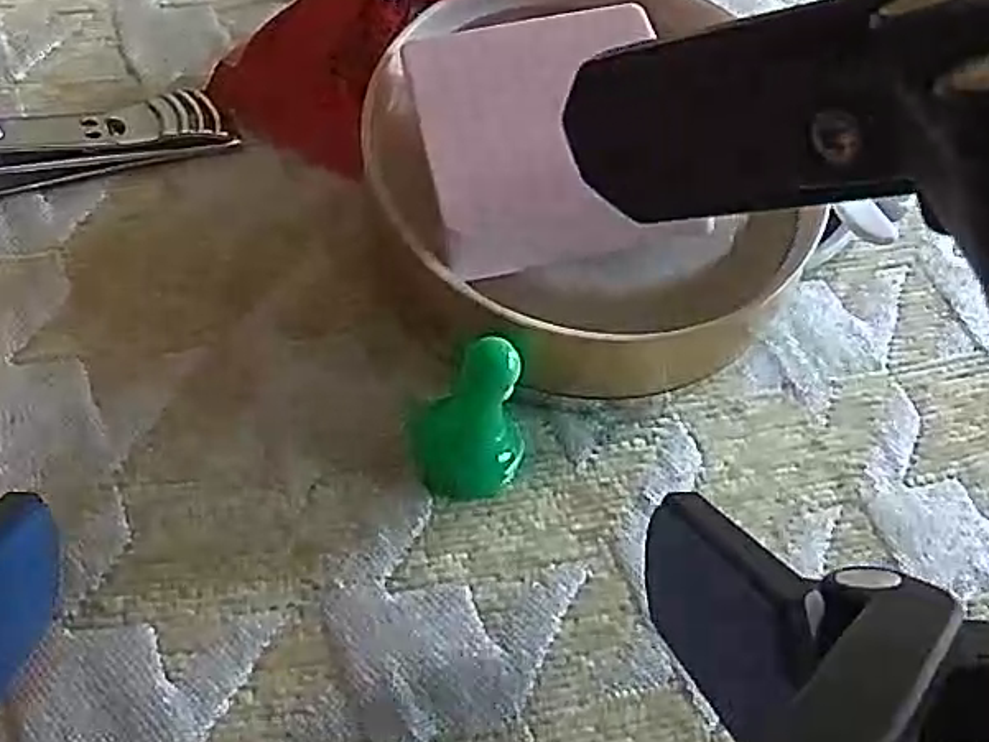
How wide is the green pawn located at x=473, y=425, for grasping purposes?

around 0.6 in

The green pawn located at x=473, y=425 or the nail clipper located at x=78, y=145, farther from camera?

the nail clipper

